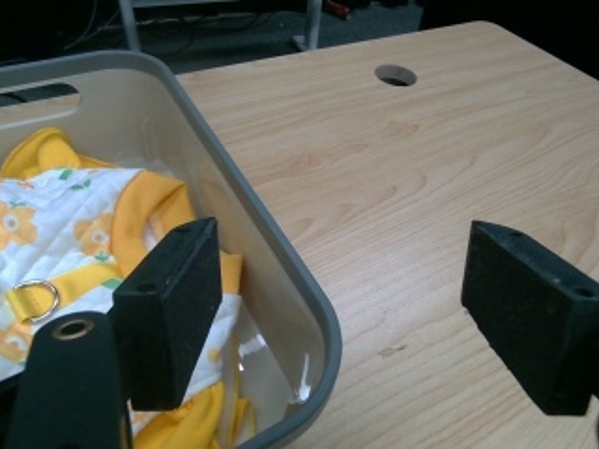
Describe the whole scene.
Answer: A wooden-topped table has a grey-beige plastic bin on its left side, holding a white quilted item with yellow trim, orange flowers and a metal ring. Black gripper fingers reach in from the lower left and the right edge. The rest of the tabletop is mostly bare, with a round hole near the far edge and a dark floor area beyond.
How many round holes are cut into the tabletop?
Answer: One round hole.
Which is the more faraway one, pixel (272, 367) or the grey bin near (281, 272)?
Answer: Of the two, pixel (272, 367) and the grey bin near (281, 272), the farther is pixel (272, 367).
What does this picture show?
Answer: It shows a robot gripper over a wooden table beside a plastic bin that holds a white and yellow floral quilted fabric item.
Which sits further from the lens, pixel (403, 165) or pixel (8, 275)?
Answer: Seen from the camera, of pixel (8, 275) and pixel (403, 165) the further one is pixel (403, 165).
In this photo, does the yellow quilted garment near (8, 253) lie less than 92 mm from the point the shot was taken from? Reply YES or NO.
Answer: NO
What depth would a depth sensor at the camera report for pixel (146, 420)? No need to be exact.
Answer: The estimated depth of pixel (146, 420) from the camera is 181 mm.
